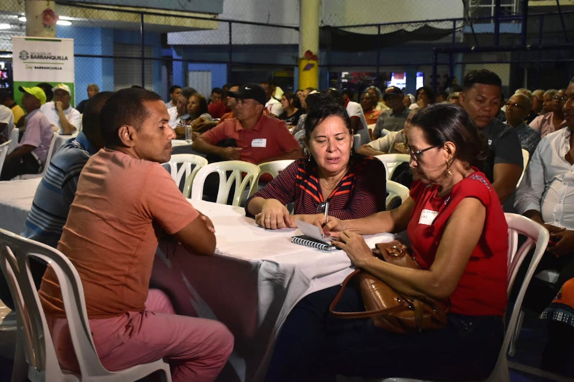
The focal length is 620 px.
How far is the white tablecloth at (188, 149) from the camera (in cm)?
640.6
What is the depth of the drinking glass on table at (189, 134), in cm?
698.4
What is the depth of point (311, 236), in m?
2.309
